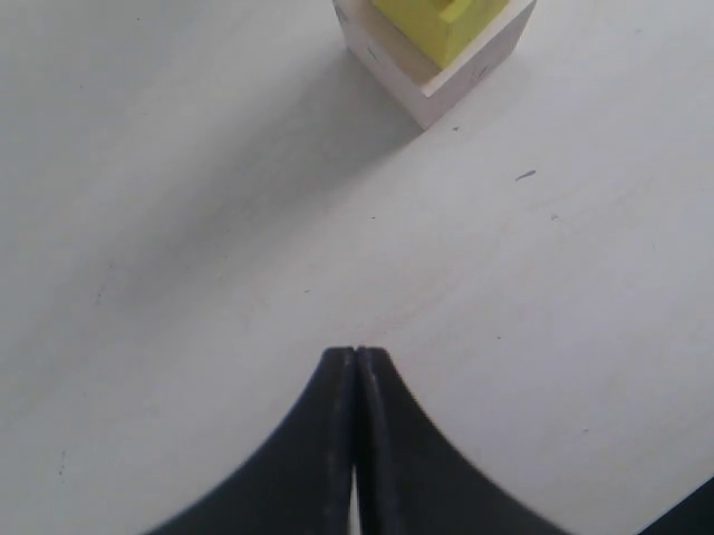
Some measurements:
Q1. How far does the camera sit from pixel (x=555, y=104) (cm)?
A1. It's about 36.0cm away.

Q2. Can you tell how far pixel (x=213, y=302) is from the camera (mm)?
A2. Roughly 384mm.

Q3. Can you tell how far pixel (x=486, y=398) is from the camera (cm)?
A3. That's 36.0cm.

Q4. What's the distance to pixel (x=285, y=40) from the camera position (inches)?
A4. 15.1in.

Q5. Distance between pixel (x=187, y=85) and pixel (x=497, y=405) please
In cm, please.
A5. Straight line: 30.4cm.

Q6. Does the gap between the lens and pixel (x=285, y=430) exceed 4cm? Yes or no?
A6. yes

